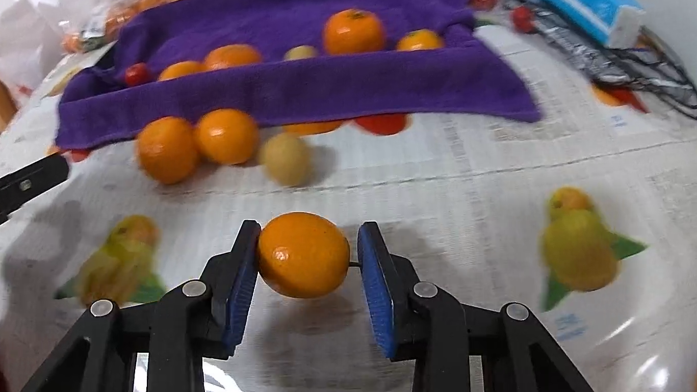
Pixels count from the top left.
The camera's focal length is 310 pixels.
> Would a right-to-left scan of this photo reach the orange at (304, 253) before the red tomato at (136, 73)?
yes
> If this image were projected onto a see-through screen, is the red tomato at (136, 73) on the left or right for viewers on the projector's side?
left
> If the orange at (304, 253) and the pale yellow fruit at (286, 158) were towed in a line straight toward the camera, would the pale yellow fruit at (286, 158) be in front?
no
